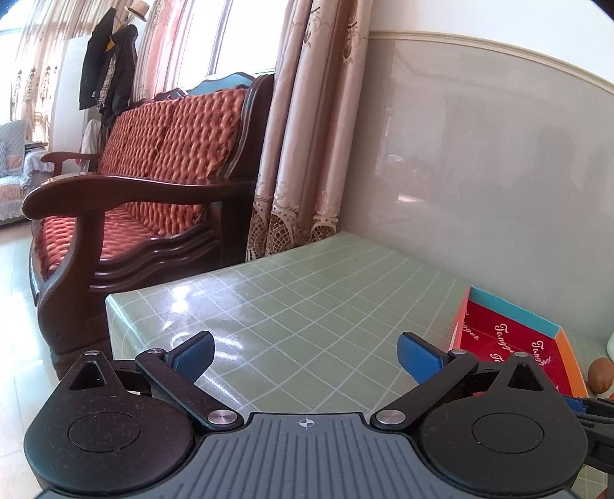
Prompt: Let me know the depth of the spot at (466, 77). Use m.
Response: 0.446 meters.

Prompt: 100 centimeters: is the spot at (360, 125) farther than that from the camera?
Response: No.

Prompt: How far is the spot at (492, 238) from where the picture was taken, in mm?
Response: 498 millimeters.

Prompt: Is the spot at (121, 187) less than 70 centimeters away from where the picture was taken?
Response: Yes.

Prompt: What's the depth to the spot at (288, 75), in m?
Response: 0.531 meters.

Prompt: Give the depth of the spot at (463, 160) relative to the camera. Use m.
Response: 0.504 meters.

